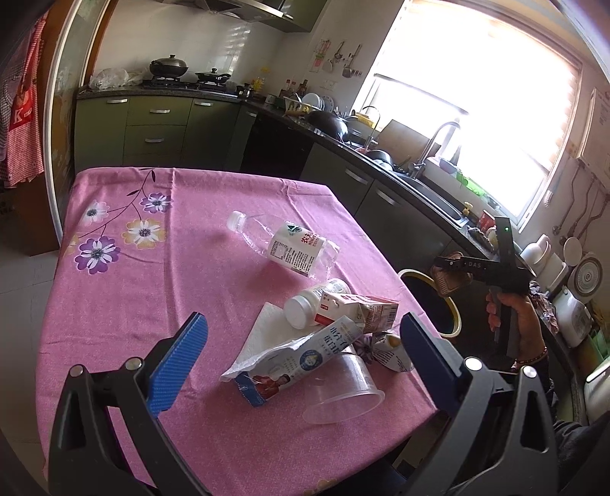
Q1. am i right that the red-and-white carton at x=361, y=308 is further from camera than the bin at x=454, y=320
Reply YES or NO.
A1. NO.

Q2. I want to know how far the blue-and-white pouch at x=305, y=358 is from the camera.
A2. ~18.5 cm.

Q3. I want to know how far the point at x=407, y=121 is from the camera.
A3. ~131.7 cm.

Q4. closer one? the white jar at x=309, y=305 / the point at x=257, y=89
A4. The white jar at x=309, y=305.

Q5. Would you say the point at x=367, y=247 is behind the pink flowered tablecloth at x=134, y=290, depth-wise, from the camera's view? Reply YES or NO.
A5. YES.

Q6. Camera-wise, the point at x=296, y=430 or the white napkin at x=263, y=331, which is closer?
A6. The point at x=296, y=430.

